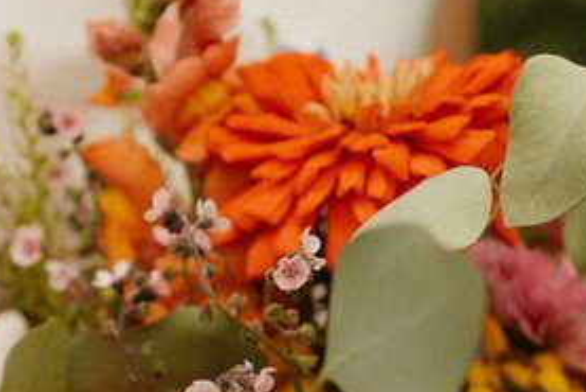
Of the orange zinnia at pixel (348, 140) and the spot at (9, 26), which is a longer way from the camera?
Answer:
the spot at (9, 26)
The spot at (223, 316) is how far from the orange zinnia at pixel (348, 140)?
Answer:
0.053 m
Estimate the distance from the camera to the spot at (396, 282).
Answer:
0.644 m
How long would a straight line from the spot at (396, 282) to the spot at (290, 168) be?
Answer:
0.068 m
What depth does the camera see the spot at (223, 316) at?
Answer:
0.700 m
